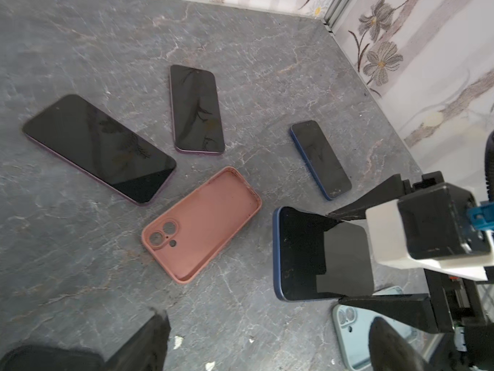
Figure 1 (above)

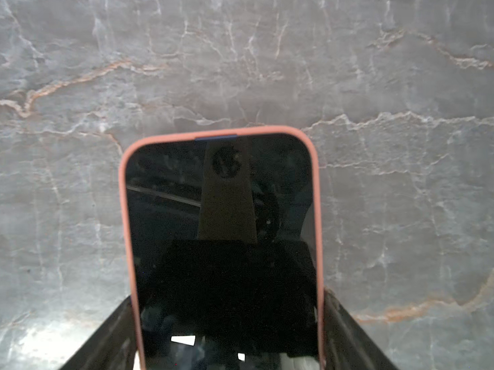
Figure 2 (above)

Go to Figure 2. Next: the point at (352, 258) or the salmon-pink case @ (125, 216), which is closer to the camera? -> salmon-pink case @ (125, 216)
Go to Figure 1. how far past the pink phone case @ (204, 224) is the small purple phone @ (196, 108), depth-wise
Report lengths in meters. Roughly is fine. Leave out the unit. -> 0.06
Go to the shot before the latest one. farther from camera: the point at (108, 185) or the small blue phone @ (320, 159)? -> small blue phone @ (320, 159)
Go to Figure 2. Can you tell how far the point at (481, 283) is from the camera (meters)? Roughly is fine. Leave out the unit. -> 0.11
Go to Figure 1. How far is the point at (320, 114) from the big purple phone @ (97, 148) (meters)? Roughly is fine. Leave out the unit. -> 0.40
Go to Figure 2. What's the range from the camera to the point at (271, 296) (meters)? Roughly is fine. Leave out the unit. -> 0.09
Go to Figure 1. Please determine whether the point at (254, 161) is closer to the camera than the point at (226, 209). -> nope
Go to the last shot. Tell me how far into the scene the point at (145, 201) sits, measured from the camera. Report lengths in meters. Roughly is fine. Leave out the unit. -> 0.08
